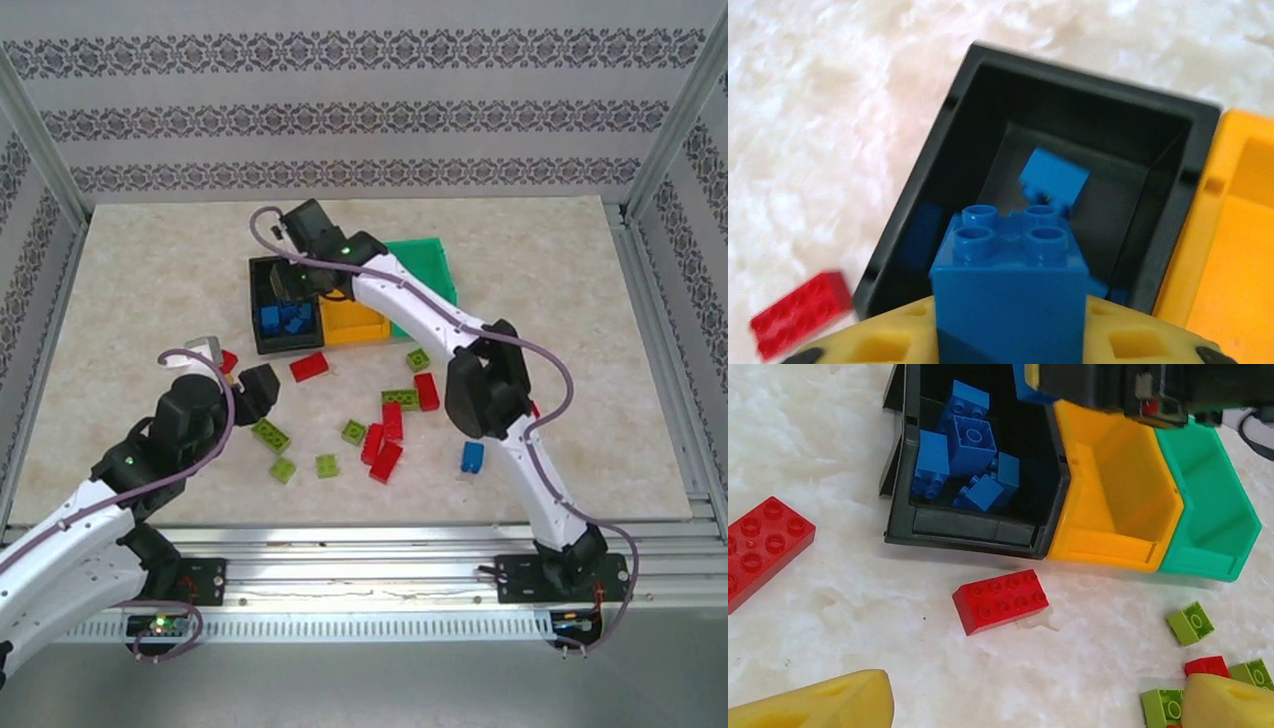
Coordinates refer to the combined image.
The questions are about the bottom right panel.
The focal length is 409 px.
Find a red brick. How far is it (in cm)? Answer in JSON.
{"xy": [1002, 601], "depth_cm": 28.8}
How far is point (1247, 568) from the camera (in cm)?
52.1
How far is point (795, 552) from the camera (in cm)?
24.5
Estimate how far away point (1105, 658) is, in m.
0.335
